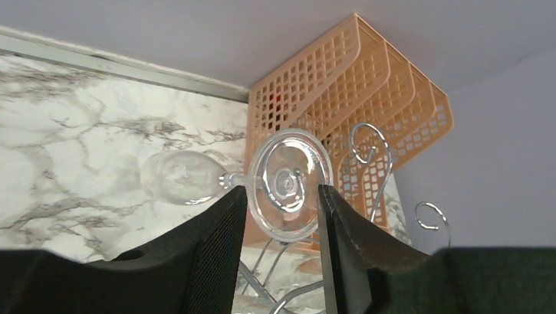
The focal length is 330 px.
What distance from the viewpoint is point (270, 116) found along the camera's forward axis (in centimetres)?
61.5

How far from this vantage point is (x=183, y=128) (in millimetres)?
563

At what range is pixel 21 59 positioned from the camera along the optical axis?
0.438 meters

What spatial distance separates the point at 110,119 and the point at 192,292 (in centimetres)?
48.0

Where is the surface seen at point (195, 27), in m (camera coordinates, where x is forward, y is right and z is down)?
(0.494, -0.121, -0.192)

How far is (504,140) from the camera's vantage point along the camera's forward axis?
814 millimetres

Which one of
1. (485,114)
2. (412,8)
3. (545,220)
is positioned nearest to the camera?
(412,8)

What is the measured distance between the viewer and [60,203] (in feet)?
1.371

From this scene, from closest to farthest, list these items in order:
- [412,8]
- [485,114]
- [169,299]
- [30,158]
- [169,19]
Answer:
[169,299] < [30,158] < [169,19] < [412,8] < [485,114]

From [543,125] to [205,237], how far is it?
0.940m

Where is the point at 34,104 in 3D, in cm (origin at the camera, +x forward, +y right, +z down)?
(43.3, -30.6, -6.7)

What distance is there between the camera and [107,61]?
0.514 metres

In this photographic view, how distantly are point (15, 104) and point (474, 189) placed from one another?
0.973m

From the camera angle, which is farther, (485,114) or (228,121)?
(485,114)

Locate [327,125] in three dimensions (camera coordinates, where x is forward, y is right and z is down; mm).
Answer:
(609, 92, -57)

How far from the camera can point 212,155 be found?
585mm

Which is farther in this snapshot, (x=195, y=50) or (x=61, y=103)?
(x=195, y=50)

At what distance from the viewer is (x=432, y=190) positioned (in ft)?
3.110

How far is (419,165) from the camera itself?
983mm

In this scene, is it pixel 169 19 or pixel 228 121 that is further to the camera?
pixel 228 121

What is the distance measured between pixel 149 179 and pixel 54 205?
0.120 m

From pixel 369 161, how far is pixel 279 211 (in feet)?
1.887

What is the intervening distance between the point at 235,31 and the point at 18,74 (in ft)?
0.947
